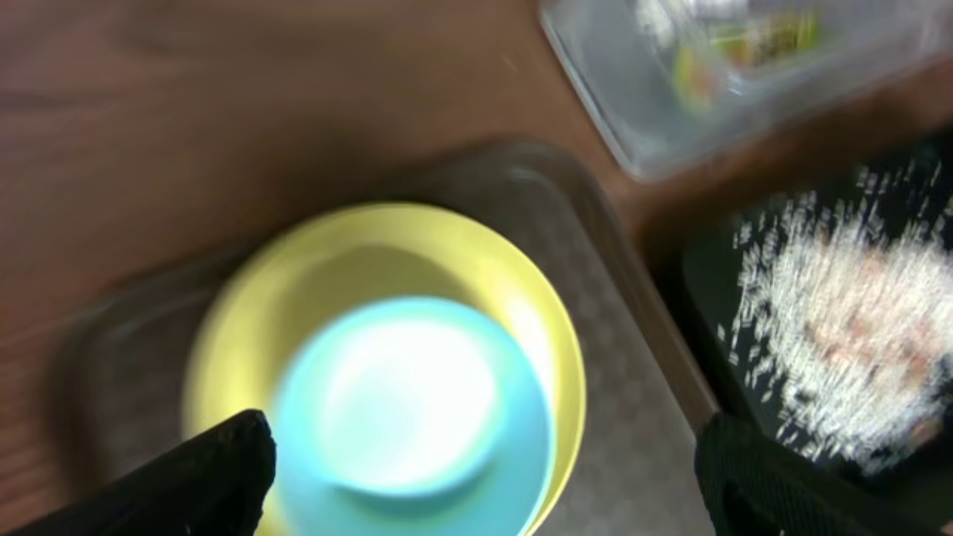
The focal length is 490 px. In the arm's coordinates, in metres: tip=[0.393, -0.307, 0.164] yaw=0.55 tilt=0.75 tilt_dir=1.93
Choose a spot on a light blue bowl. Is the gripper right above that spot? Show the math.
Light blue bowl: pixel (414, 431)
Going straight down, the gripper lands at: (423, 420)
Gap right in the picture ≈ -0.005 m
Gap up in the picture ≈ -0.005 m
Picture right, in the arm's axes = (cos(yaw), sin(yaw)) = (cos(0.55), sin(0.55)) = (0.853, 0.523)
Picture up, in the arm's axes = (-sin(yaw), cos(yaw)) = (-0.523, 0.853)
Move = gap right * picture right + gap up * picture up = -0.005 * (0.853, 0.523) + (-0.005) * (-0.523, 0.853) = (-0.002, -0.007) m
Goal = tip + move = (0.393, -0.307) + (-0.002, -0.007) = (0.391, -0.314) m
Distance to move = sqrt((-0.002)^2 + (-0.007)^2) = 0.007 m
Lined up (within 0.02 m)? 0.007 < 0.02, so yes
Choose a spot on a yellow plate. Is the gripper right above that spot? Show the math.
Yellow plate: pixel (375, 252)
Going straight down, the gripper lands at: (423, 420)
Gap right in the picture ≈ -0.030 m
Gap up in the picture ≈ 0.085 m
Picture right, in the arm's axes = (cos(yaw), sin(yaw)) = (cos(0.55), sin(0.55)) = (0.853, 0.523)
Picture up, in the arm's axes = (-sin(yaw), cos(yaw)) = (-0.523, 0.853)
Move = gap right * picture right + gap up * picture up = -0.030 * (0.853, 0.523) + 0.085 * (-0.523, 0.853) = (-0.070, 0.057) m
Goal = tip + move = (0.393, -0.307) + (-0.070, 0.057) = (0.323, -0.250) m
Distance to move = sqrt((-0.070)^2 + 0.057^2) = 0.090 m
Lined up (within 0.02 m)? 0.090 >= 0.02, so no
